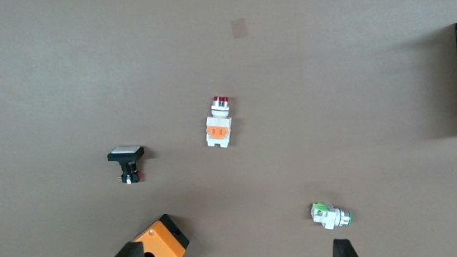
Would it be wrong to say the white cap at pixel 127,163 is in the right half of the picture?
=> yes
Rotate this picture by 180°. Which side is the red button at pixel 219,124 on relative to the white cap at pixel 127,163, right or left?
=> left
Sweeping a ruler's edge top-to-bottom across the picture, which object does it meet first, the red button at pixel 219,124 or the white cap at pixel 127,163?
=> the red button
